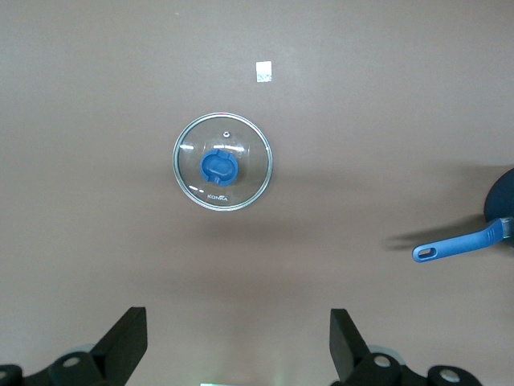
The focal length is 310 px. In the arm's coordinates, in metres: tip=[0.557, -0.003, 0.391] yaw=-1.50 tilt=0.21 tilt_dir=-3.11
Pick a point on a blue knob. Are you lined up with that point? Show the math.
Blue knob: at (218, 164)
Spot straight below the gripper: (254, 166)
Gap right in the picture ≈ -0.057 m
Gap up in the picture ≈ 0.012 m
Picture right, in the arm's axes = (cos(yaw), sin(yaw)) = (cos(-1.50), sin(-1.50)) = (0.071, -0.997)
Picture up, in the arm's axes = (-sin(yaw), cos(yaw)) = (0.997, 0.071)
Move = gap right × picture right + gap up × picture up = -0.057 × (0.071, -0.997) + 0.012 × (0.997, 0.071) = (0.008, 0.058) m
New position = tip + move = (0.557, -0.003) + (0.008, 0.058) = (0.565, 0.055) m
Distance to move = √(0.008² + 0.058²) = 0.059 m
Lined up (within 0.02 m)? 0.059 ≥ 0.02, so no
